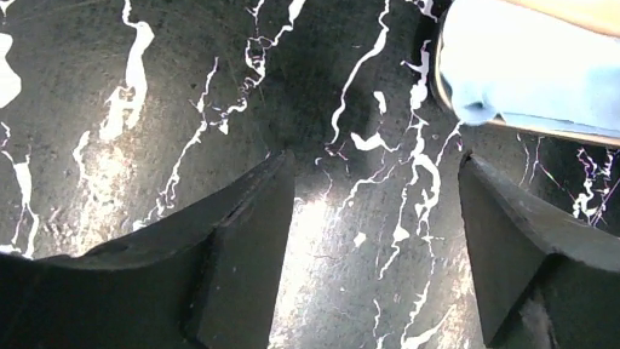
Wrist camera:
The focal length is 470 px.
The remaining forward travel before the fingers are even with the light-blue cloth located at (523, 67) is 0.078 meters.
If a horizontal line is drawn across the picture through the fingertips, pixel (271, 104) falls above it.
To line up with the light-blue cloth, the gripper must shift right.
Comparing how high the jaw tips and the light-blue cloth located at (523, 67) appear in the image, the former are lower.
